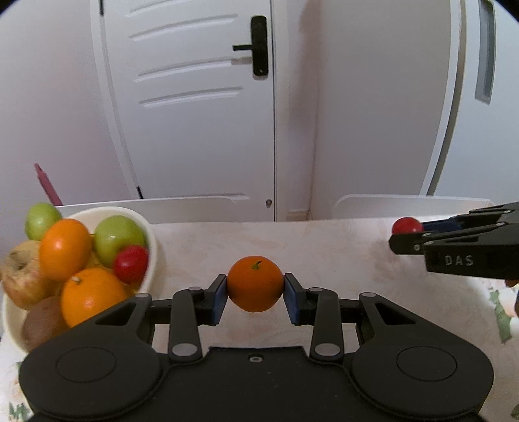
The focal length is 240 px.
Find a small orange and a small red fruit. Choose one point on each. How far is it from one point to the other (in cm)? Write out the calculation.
Small orange: pixel (255, 280), depth ≈ 12.8 cm
Small red fruit: pixel (130, 264), depth ≈ 17.5 cm
Gap in the image plane ≈ 10.1 cm
Depth gap = 17.5 − 12.8 = 4.7 cm
Straight-line distance = √(gap in the image plane² + depth gap²) = √(10.1² + 4.7²) = 11.1 cm
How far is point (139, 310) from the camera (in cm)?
8.2
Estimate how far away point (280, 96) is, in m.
0.939
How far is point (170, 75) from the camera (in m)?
0.867
